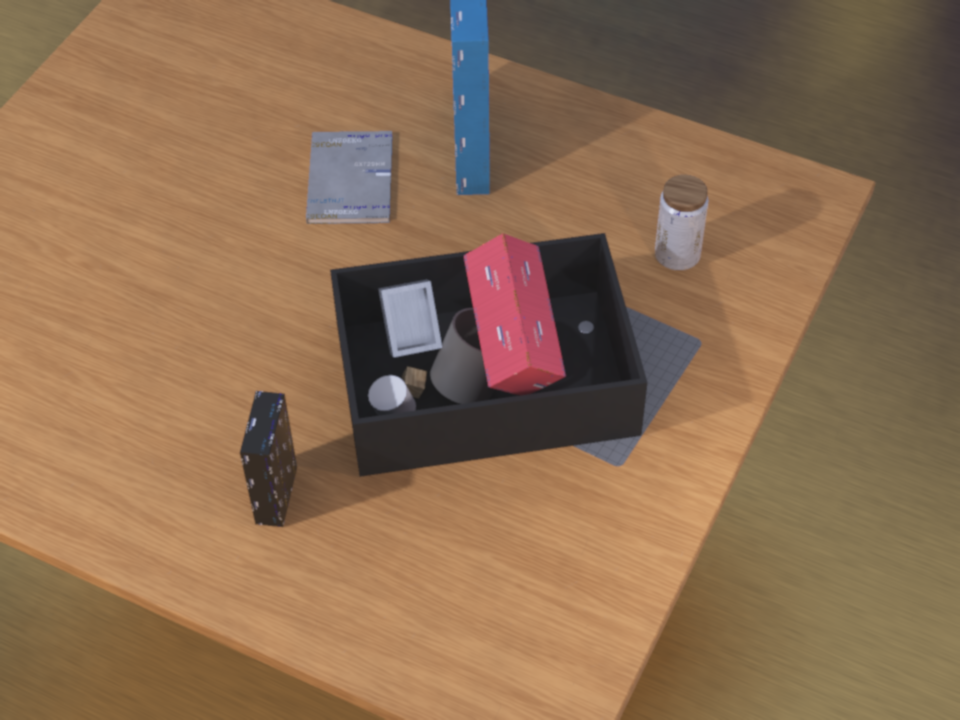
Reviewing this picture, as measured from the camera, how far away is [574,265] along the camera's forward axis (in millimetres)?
2365

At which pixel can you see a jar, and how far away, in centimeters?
[681, 222], 235.9 centimeters

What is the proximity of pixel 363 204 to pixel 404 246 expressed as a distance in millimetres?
97

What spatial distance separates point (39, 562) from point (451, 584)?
1020 mm

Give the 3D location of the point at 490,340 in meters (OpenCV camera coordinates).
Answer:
(0.013, -0.025, 2.176)

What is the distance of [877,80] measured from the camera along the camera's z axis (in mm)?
3556

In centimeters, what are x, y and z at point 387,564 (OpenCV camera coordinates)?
(-11.7, 26.0, 215.7)

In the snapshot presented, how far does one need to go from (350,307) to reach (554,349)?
1.088 feet

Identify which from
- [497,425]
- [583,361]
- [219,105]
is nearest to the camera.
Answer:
[497,425]

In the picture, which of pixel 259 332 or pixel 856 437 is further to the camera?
pixel 856 437

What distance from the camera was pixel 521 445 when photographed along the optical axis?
224.2cm

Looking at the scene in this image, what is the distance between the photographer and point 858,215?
250.9 cm

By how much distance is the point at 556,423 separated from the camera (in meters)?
2.215

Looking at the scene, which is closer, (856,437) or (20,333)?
(20,333)

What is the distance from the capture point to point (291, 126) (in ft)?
8.636

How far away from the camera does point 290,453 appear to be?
2191mm

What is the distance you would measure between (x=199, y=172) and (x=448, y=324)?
485 mm

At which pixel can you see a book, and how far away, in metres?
(349, 177), 2.550 metres

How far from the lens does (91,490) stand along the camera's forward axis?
87.76 inches
